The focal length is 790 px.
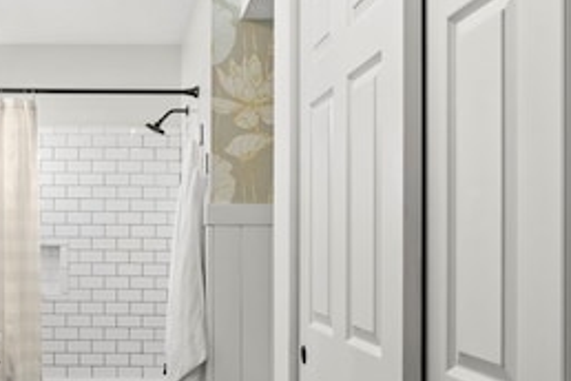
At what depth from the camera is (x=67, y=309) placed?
4.71 metres

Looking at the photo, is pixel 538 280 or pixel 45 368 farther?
pixel 45 368

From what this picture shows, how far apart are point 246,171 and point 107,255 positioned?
1.70 meters

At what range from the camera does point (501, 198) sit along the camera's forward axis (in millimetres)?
1272

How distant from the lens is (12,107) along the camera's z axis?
4.02 m

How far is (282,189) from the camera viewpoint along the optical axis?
2.46m

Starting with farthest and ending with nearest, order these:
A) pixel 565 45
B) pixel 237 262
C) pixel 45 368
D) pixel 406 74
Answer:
pixel 45 368 → pixel 237 262 → pixel 406 74 → pixel 565 45

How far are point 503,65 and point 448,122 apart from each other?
0.68ft

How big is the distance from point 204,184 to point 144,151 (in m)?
1.42

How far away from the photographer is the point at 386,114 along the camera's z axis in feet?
5.43

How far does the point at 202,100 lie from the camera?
3708 millimetres

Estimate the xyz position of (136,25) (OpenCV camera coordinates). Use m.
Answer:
(-0.84, -0.92, 4.42)

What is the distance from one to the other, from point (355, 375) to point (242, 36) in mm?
1999

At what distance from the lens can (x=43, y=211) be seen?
4.74 m

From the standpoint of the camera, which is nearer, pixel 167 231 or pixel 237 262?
pixel 237 262

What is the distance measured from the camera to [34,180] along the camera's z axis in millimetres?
3978

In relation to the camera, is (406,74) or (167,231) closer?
(406,74)

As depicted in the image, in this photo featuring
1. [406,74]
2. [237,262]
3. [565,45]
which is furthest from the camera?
[237,262]

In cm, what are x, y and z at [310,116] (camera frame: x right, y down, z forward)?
(6, -20, 225)

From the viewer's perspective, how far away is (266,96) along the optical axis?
345cm

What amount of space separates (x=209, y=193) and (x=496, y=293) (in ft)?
7.53

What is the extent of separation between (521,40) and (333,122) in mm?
841

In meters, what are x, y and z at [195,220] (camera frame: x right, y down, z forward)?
(-0.41, 0.13, 3.52)
